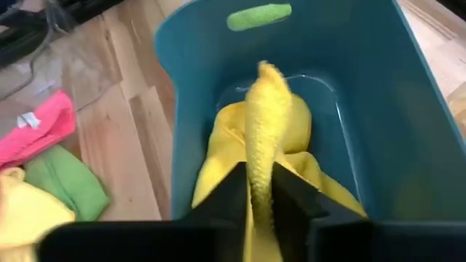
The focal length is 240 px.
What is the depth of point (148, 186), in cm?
28.6
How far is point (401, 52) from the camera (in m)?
0.155
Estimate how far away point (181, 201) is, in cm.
20.0
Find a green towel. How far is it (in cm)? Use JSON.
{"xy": [57, 173], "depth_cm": 29.8}
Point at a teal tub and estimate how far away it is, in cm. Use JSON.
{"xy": [342, 48], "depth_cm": 22.8}
